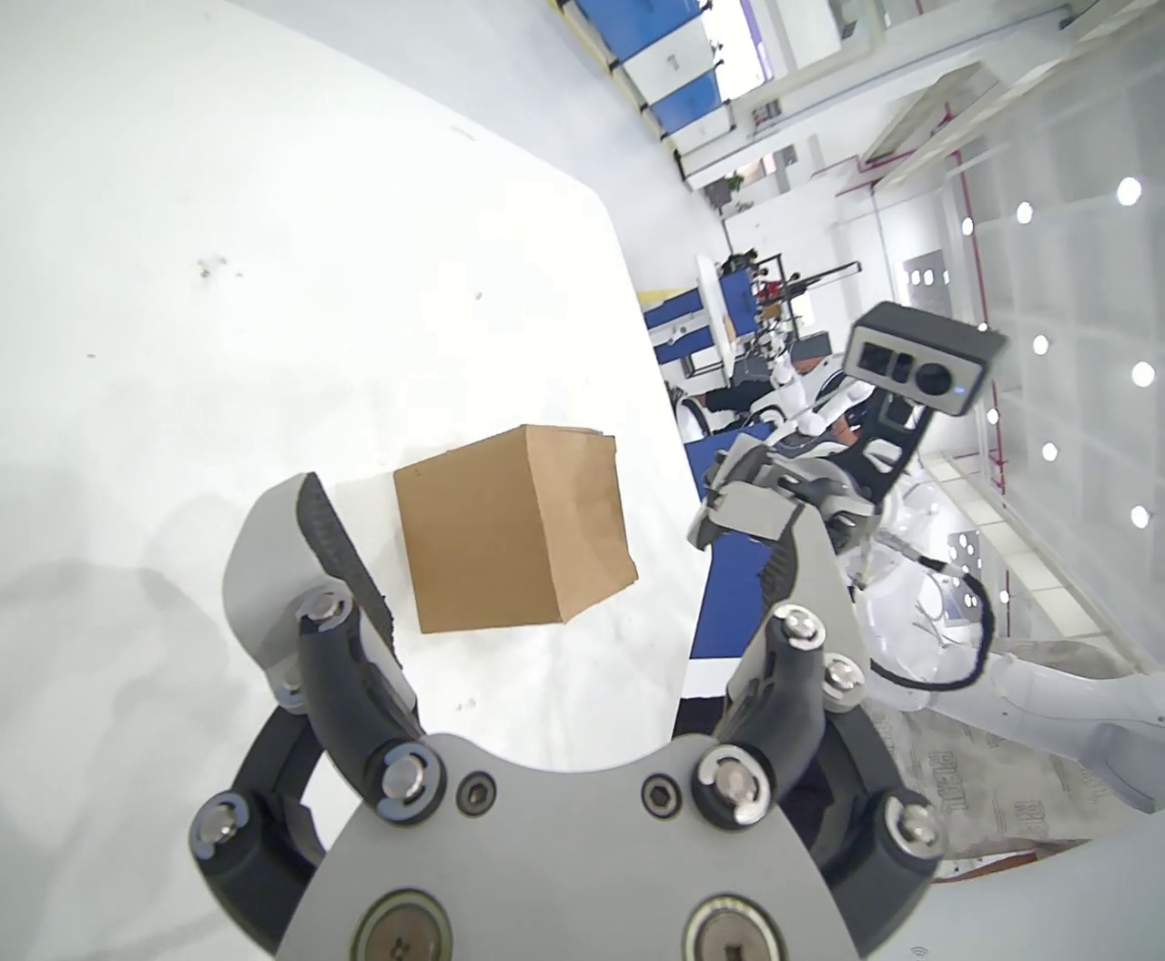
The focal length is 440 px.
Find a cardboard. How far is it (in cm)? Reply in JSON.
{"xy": [515, 531], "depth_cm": 18.2}
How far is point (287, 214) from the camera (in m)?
0.19
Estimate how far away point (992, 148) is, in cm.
458.3
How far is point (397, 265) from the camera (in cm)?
24.3
